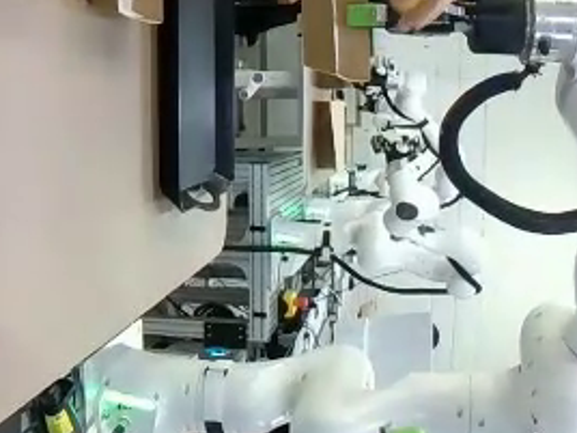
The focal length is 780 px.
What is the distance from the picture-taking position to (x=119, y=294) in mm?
810

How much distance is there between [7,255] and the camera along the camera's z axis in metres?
0.569

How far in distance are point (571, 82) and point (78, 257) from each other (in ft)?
1.710

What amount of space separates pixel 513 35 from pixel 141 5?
398mm

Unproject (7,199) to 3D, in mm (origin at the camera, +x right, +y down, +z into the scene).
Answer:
(-213, -13, 568)

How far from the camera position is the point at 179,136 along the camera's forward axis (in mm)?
966

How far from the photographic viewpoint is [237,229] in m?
2.610

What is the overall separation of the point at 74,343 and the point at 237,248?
1875 mm

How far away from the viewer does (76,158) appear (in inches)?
27.39

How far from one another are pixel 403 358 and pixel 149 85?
2168 millimetres

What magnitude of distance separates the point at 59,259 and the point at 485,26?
45.1 centimetres

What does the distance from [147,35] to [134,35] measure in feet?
0.151

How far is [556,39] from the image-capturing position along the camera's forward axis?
72.9 centimetres

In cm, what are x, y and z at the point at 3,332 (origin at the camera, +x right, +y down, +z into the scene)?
(-21.4, 8.9, 56.0)

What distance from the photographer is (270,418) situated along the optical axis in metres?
1.099

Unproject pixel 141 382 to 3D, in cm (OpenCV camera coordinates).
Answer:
(-20.9, 24.0, 109.5)

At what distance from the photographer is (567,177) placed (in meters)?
4.920

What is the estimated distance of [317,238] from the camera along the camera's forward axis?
114.83 inches
